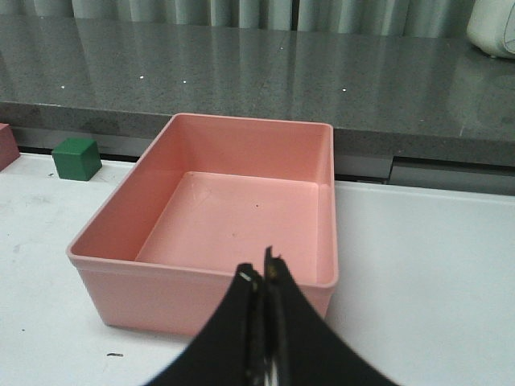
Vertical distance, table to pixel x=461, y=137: 90 millimetres
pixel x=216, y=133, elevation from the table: 77 millimetres
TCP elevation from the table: 257 millimetres
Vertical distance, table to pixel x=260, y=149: 55 millimetres
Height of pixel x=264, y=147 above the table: 59 millimetres
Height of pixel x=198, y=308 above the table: 51 millimetres
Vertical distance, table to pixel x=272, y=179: 0 millimetres
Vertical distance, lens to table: 348 millimetres
